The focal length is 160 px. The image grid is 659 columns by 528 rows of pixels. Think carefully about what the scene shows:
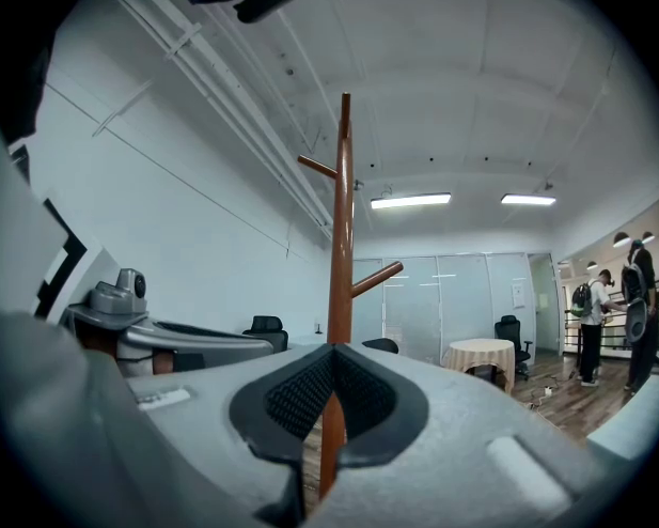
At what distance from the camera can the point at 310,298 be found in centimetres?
304.8

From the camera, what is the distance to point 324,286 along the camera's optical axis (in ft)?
11.758

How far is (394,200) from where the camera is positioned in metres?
2.191

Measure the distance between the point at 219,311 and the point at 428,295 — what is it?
3.335 meters

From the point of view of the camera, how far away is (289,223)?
2.534m

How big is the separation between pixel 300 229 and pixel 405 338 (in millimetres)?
2844

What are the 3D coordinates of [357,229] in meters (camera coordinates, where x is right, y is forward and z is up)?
(0.651, 3.697, 0.817)

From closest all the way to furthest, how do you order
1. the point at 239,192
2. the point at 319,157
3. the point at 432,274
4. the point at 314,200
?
1. the point at 239,192
2. the point at 314,200
3. the point at 319,157
4. the point at 432,274

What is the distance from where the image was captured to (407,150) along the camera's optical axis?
7.192 feet

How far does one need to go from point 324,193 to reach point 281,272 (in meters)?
1.820

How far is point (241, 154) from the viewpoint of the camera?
5.172 feet

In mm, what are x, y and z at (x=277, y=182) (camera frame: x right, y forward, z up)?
(-793, 2219, 1230)

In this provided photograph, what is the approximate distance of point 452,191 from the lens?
2631 millimetres

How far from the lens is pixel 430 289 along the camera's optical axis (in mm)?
2829

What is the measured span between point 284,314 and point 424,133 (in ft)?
11.545

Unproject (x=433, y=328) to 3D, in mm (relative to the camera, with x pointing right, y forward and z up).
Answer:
(1961, 2624, -1235)

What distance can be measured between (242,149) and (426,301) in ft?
12.570

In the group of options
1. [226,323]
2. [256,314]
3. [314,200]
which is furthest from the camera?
[314,200]

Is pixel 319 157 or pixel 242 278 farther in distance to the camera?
pixel 319 157

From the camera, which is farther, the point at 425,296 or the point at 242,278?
the point at 425,296

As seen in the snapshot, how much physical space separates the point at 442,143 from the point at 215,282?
3638mm

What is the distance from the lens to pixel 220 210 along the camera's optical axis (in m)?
1.392

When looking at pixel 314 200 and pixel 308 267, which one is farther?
pixel 308 267
